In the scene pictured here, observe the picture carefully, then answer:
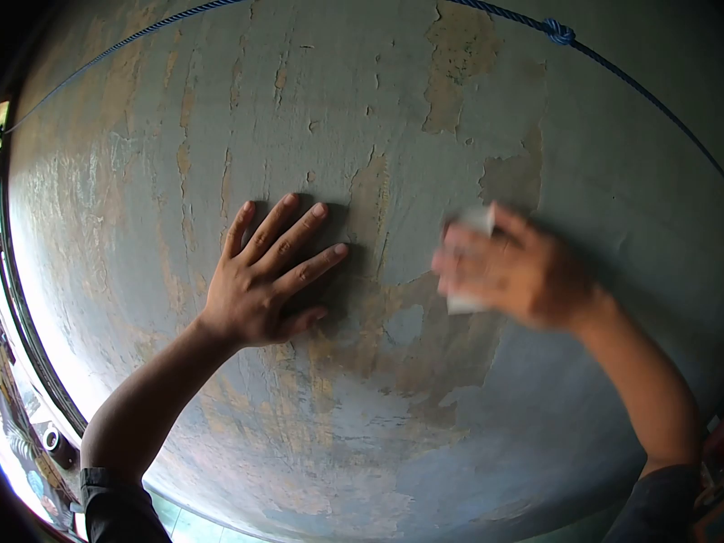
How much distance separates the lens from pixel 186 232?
27.1 cm

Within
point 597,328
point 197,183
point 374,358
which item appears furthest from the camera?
point 374,358

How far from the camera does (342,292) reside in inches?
11.15

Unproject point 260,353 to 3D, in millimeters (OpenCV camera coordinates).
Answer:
(-129, 102, 325)

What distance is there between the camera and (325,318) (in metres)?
0.298

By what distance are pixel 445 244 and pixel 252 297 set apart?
7.48 inches

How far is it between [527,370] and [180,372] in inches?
16.36

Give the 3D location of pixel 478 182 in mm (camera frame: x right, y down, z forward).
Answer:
(105, -83, 230)

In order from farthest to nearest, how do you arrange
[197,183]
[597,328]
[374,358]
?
[374,358] → [197,183] → [597,328]

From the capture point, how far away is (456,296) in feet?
0.841

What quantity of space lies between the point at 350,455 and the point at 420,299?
0.325 metres

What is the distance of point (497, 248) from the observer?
22.8cm

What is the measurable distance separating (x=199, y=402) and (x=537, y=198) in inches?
22.52

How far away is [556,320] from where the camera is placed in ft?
0.669

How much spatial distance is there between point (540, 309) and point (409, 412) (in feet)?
0.775

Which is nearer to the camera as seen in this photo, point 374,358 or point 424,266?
point 424,266

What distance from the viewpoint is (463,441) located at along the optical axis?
1.222 ft

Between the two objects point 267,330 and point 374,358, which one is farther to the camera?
point 374,358

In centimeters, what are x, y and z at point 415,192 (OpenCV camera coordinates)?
(4.7, -7.2, 24.1)

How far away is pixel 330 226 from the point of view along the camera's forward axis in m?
0.260

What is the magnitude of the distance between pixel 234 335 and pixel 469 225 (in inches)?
10.07

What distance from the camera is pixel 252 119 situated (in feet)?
0.729

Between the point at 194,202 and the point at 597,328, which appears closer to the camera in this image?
the point at 597,328
